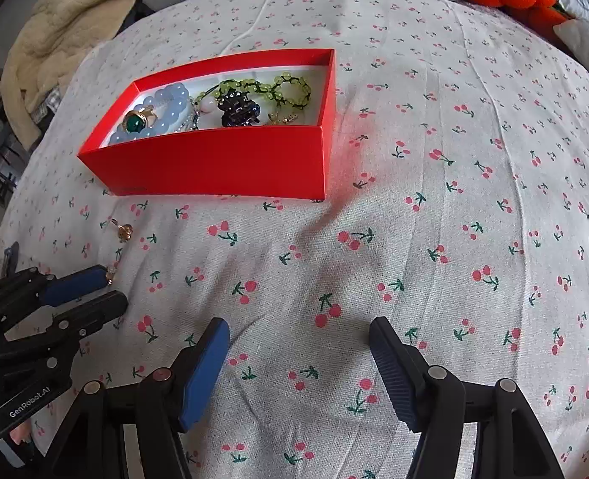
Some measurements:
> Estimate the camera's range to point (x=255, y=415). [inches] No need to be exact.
Somewhere near 4 in.
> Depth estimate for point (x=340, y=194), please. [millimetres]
Maybe 151 mm.
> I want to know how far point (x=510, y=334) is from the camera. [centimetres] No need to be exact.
Point (x=510, y=334) sits about 10 cm away.
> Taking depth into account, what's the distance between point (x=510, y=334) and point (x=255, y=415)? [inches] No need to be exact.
6 in or so.
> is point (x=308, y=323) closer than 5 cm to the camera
No.
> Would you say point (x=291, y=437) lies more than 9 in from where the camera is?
No.
